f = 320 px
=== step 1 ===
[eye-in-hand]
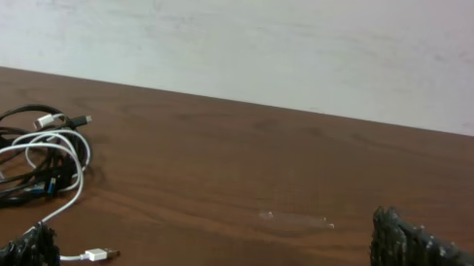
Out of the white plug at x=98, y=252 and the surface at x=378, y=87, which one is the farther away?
surface at x=378, y=87
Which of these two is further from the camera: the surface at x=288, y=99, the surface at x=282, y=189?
surface at x=288, y=99
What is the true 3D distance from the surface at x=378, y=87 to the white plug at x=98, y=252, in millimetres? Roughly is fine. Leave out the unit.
527
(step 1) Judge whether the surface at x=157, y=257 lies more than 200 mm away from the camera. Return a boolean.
true
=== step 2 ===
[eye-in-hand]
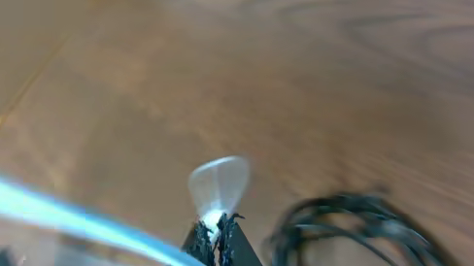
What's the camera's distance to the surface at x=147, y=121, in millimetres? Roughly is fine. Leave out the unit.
555
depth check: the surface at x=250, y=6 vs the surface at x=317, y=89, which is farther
surface at x=250, y=6
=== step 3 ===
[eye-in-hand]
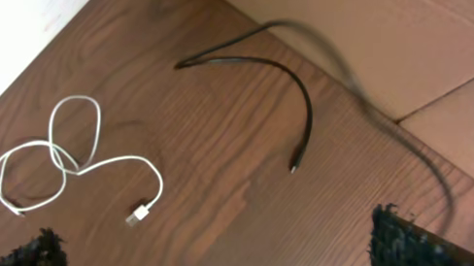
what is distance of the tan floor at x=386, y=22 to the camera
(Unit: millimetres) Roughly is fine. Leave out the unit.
251
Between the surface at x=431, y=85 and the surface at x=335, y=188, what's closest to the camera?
surface at x=431, y=85
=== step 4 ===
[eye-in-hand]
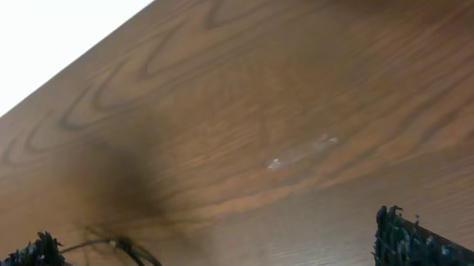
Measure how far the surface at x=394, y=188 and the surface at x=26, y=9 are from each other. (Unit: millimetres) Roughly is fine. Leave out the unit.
516
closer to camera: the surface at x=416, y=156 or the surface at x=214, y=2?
surface at x=416, y=156
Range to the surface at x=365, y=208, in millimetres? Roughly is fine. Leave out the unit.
334
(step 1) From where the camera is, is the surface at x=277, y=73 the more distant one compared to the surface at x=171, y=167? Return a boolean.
true
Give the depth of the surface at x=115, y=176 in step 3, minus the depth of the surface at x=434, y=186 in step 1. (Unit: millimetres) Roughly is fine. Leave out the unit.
-72
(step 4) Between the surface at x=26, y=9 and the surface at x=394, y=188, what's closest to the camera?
surface at x=394, y=188
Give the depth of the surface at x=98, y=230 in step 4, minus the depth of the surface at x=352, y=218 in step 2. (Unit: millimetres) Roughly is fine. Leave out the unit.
131
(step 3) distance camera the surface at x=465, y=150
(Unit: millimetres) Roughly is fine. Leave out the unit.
319
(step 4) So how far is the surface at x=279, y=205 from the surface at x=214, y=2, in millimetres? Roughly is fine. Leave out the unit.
287
